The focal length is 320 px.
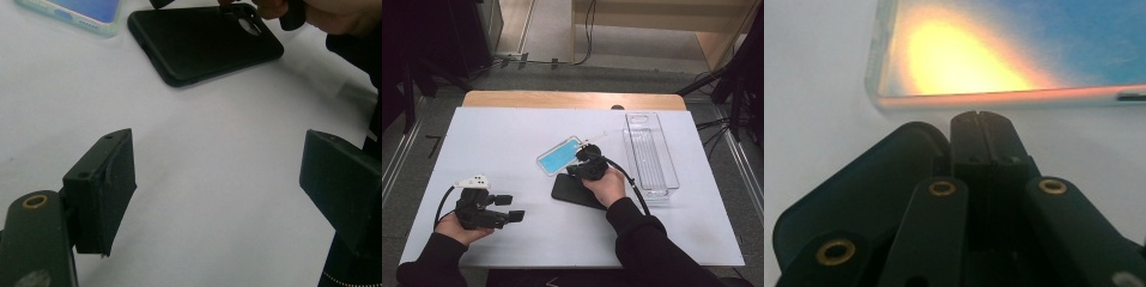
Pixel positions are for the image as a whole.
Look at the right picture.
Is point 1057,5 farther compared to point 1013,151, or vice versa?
point 1057,5

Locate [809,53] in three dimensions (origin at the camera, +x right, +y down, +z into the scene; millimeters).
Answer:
(-72, -45, 157)

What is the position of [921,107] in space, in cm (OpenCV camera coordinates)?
(-1.4, -1.5, 13.2)

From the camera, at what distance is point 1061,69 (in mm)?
120

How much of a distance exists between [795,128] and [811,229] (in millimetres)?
59

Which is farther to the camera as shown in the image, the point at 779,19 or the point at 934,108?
the point at 779,19

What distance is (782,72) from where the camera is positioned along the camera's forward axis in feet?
0.520

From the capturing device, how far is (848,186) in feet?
0.353

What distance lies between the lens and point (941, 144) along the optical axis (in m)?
0.108

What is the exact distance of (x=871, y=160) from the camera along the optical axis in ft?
0.360

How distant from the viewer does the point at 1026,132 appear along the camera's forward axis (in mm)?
117

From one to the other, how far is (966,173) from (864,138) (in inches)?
2.68

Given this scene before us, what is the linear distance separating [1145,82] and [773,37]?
0.176 m

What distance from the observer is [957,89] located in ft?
0.423

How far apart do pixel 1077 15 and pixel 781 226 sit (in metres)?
0.137

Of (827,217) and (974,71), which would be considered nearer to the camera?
(827,217)

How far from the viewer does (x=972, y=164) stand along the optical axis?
0.080m

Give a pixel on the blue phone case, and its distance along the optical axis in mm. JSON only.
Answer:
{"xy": [1076, 37], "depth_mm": 123}
